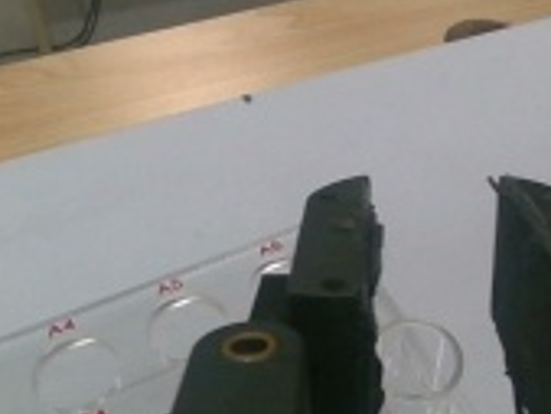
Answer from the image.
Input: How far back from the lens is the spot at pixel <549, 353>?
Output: Somewhere near 7.6 centimeters.
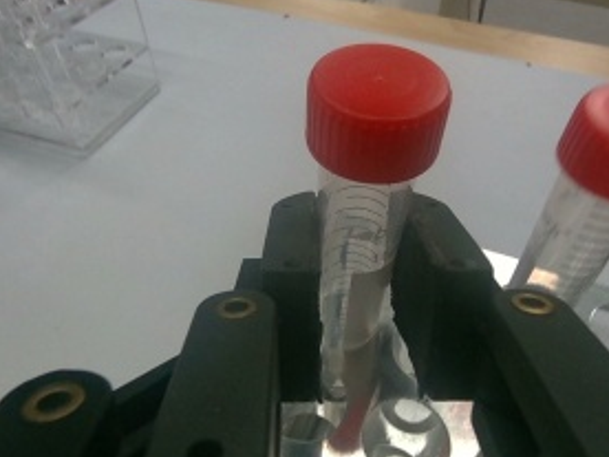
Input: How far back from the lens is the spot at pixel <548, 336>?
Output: Somewhere near 6.4 centimeters.
